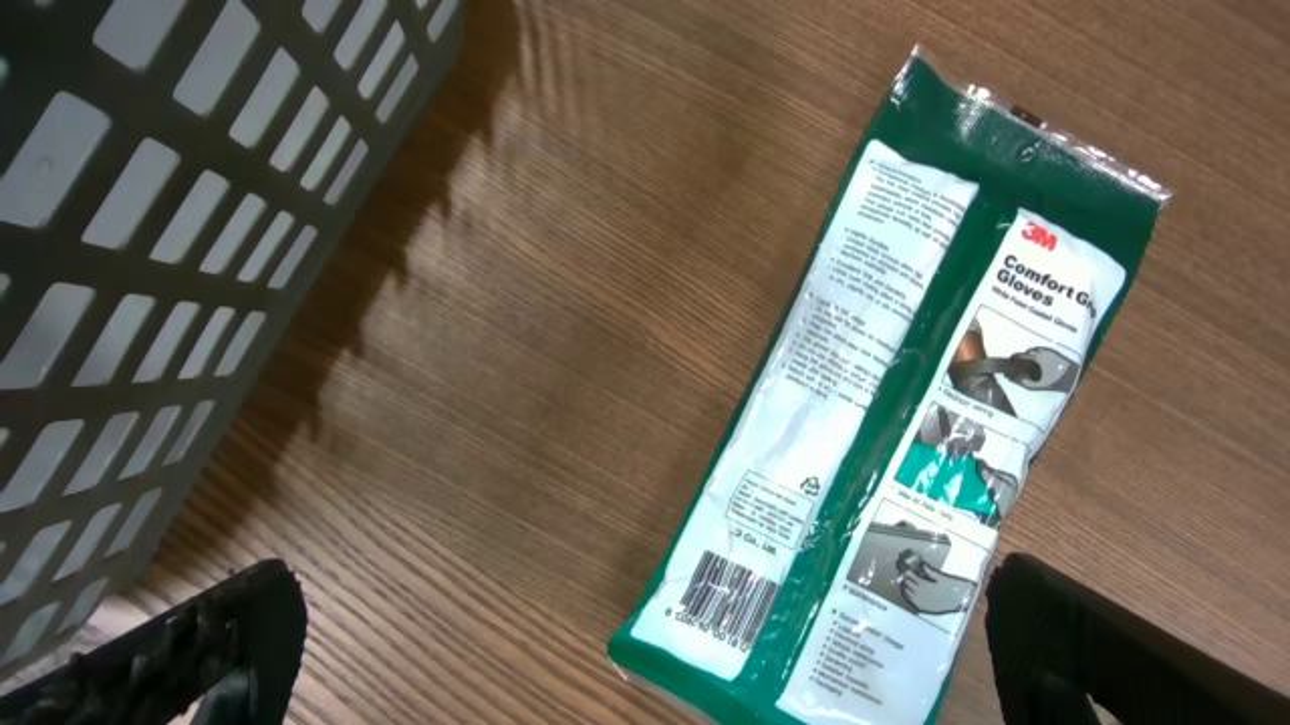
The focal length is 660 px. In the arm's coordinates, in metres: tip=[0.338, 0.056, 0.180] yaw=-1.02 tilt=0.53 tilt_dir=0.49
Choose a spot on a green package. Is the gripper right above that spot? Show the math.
Green package: at (795, 625)
Where the gripper would land: (630, 474)
Gap right in the picture ≈ 0.068 m
Gap up in the picture ≈ -0.061 m
Picture right, in the arm's axes = (cos(yaw), sin(yaw)) = (cos(-1.02), sin(-1.02)) = (0.523, -0.852)
Picture up, in the arm's axes = (-sin(yaw), cos(yaw)) = (0.852, 0.523)
Move = gap right · picture right + gap up · picture up = 0.068 · (0.523, -0.852) + (-0.061) · (0.852, 0.523) = (-0.016, -0.090) m
Target = tip + move = (0.338, 0.056) + (-0.016, -0.090) = (0.322, -0.034) m
Distance to move = √((-0.016)² + (-0.090)²) = 0.091 m
Lined up (within 0.02 m)? 0.091 ≥ 0.02, so no
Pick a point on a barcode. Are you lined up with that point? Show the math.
Barcode: at (728, 597)
Where the gripper would land: (630, 474)
Gap right in the picture ≈ 0.041 m
Gap up in the picture ≈ -0.048 m
Picture right, in the arm's axes = (cos(yaw), sin(yaw)) = (cos(-1.02), sin(-1.02)) = (0.523, -0.852)
Picture up, in the arm's axes = (-sin(yaw), cos(yaw)) = (0.852, 0.523)
Move = gap right · picture right + gap up · picture up = 0.041 · (0.523, -0.852) + (-0.048) · (0.852, 0.523) = (-0.019, -0.060) m
Target = tip + move = (0.338, 0.056) + (-0.019, -0.060) = (0.319, -0.004) m
Distance to move = √((-0.019)² + (-0.060)²) = 0.063 m
Lined up (within 0.02 m)? 0.063 ≥ 0.02, so no
